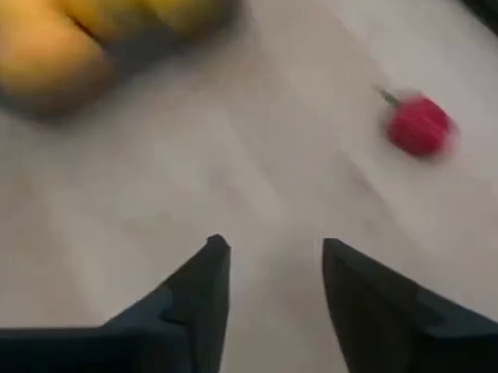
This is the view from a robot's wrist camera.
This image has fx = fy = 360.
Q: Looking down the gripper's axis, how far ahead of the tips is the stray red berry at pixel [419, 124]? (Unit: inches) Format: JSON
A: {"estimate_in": 3.8}
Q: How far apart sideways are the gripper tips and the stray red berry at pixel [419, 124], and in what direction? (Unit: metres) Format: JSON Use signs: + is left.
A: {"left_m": -0.083}
